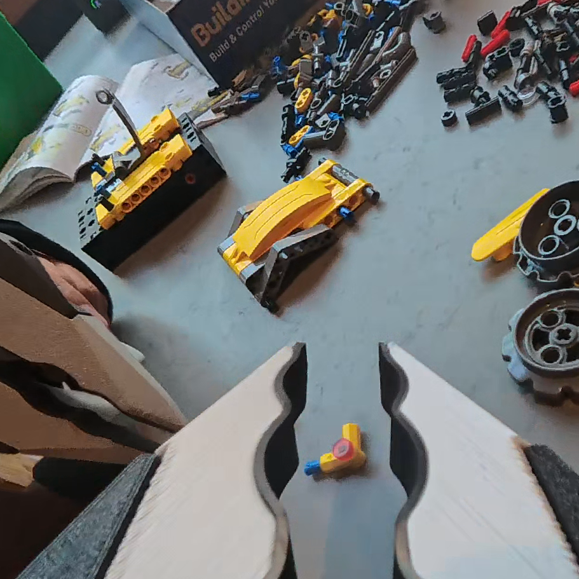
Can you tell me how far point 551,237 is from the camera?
17.5 centimetres

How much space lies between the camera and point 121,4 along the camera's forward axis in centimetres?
68.0

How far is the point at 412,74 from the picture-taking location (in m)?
0.313

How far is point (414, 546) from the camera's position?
6.8 cm

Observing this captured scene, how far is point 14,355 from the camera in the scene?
0.728ft

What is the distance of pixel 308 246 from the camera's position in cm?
25.6

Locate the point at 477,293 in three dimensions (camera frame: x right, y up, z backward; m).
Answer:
(0.074, -0.003, -0.196)

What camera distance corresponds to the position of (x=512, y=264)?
195mm

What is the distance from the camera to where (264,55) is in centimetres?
42.8

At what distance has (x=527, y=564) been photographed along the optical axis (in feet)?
0.208
